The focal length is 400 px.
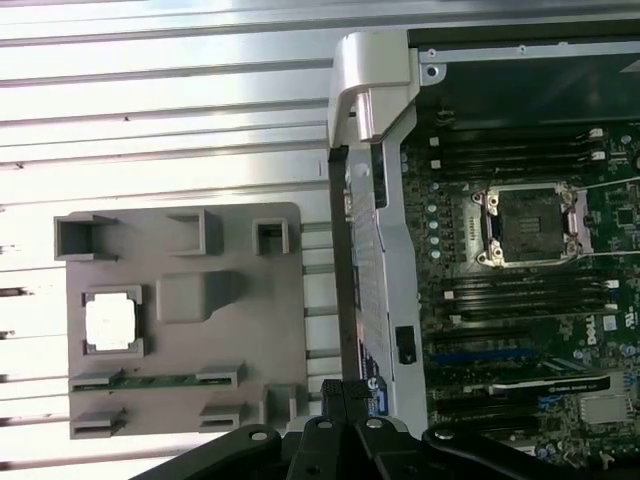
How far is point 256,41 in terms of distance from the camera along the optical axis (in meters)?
0.382

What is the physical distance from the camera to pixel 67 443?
0.364m

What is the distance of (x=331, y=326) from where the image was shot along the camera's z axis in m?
0.373

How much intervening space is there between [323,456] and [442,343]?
285mm

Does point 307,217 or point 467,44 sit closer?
point 467,44

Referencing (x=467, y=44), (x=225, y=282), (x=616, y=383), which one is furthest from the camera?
(x=616, y=383)

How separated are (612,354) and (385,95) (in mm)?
331

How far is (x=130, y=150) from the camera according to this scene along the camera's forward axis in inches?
14.78

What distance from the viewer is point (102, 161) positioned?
0.374 metres

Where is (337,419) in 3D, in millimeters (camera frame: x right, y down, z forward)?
(6, 55, 126)

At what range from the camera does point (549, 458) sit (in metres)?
0.353

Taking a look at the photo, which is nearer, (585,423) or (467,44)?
(467,44)

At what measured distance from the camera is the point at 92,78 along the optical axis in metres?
0.377

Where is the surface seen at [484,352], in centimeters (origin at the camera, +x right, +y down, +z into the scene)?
(15.0, 9.6, 35.6)

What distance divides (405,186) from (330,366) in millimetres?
181

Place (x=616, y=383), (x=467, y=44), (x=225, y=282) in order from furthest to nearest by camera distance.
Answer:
1. (x=616, y=383)
2. (x=225, y=282)
3. (x=467, y=44)

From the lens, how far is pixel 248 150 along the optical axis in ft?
1.239

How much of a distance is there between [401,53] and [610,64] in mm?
134

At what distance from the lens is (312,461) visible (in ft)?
0.304

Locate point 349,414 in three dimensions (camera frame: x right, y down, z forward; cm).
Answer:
(1.0, 5.5, 12.9)

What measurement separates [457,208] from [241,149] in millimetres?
209

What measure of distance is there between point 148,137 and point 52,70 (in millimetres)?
114

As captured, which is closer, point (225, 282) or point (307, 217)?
point (225, 282)
